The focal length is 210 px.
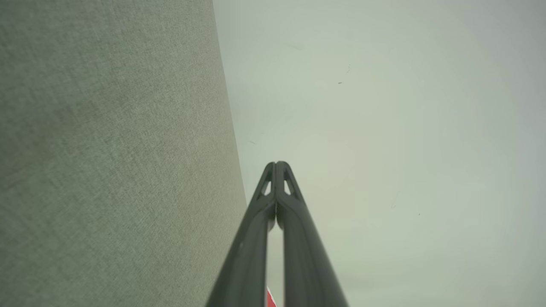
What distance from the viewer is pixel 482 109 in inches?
18.59

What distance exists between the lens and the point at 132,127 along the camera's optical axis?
0.170m

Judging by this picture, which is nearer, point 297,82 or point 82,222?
point 82,222

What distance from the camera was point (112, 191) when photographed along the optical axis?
0.497ft

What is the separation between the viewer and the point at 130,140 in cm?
16.9

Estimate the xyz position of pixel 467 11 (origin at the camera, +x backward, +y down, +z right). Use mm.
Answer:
(-393, -307, 396)

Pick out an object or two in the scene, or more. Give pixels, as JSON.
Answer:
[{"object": "garment", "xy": [269, 299]}]

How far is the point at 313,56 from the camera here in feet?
1.503

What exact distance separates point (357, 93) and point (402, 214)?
0.408 metres

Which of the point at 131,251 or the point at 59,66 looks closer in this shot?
the point at 59,66

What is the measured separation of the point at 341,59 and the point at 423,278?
81.5 centimetres

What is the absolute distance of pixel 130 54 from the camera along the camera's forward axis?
16.8 cm

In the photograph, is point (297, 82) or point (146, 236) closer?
point (146, 236)

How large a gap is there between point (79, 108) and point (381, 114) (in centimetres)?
54.2

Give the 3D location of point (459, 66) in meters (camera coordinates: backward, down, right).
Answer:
(-0.439, -0.212, 0.412)

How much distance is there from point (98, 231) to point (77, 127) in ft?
0.239

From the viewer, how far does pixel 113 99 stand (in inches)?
5.98

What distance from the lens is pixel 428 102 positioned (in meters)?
0.480
